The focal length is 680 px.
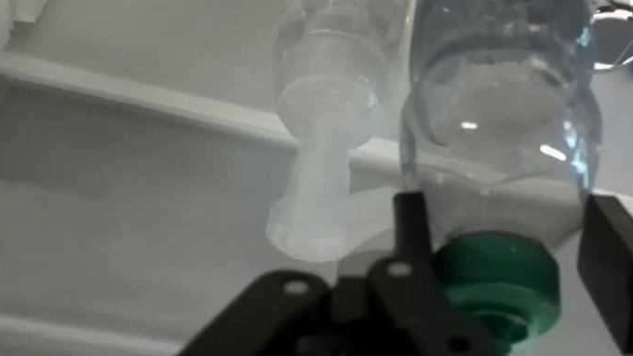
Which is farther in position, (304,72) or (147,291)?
(147,291)

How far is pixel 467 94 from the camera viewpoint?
0.17 m

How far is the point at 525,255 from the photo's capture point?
150 mm

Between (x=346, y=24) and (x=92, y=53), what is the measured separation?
0.384 ft

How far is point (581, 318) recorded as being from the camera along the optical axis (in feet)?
0.93

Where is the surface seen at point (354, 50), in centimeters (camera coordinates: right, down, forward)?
(1.3, -4.3, 22.9)

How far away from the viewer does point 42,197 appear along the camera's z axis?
0.865 ft

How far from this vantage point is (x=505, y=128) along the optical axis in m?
0.16

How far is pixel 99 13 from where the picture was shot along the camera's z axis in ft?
1.00

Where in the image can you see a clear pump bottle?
(339, 50)

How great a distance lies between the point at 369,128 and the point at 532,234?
8.4cm

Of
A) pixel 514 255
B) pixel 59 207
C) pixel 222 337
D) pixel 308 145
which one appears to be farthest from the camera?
pixel 59 207

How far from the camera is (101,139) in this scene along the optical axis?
0.28 m

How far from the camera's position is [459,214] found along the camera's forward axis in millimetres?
160

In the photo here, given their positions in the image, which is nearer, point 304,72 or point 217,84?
point 304,72

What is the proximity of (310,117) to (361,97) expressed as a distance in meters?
0.02

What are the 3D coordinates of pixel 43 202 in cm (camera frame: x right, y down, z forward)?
(-10.0, 0.9, 26.2)

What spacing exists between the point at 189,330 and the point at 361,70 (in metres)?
0.11
